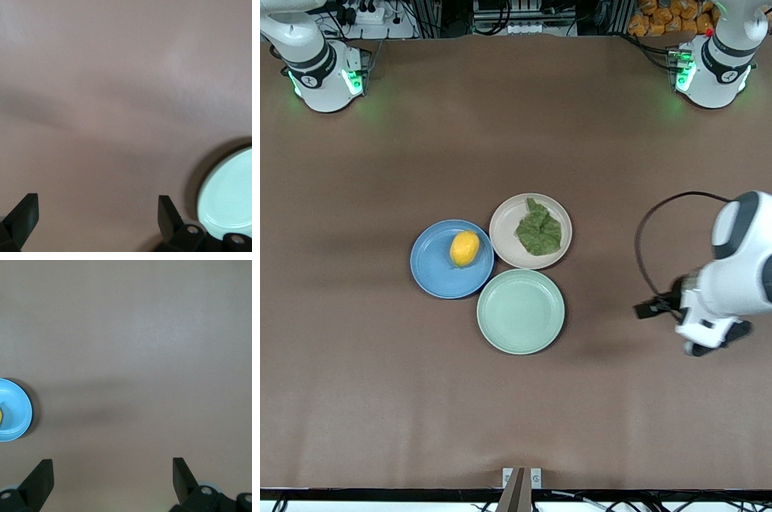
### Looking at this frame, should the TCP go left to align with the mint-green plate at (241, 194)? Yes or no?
No

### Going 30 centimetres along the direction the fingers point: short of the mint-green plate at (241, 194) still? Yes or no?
No

